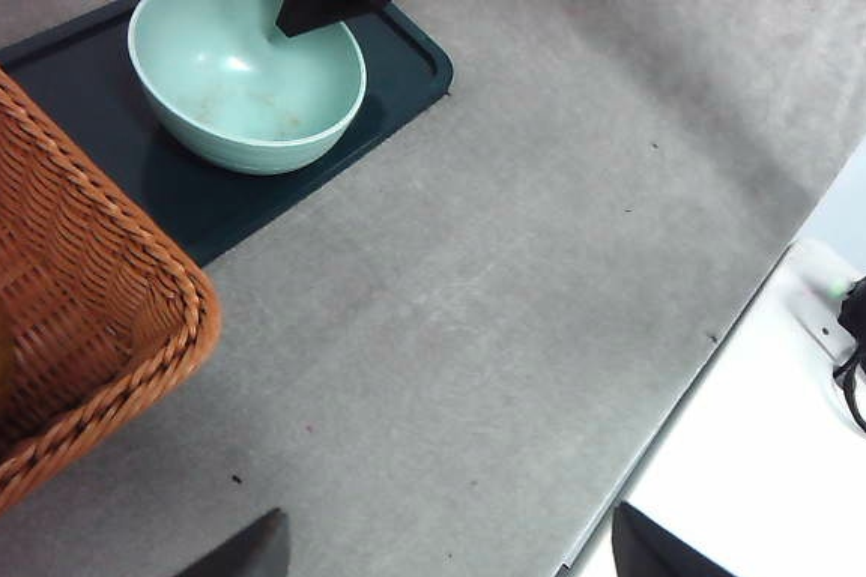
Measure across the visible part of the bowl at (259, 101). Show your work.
Actual span ~ 11.4 cm
Edge pixels: (143, 87), (364, 87)
Span in the image = 364 - 143 = 221 px
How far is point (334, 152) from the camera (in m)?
0.42
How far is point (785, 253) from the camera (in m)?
0.52
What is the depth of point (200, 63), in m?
0.40
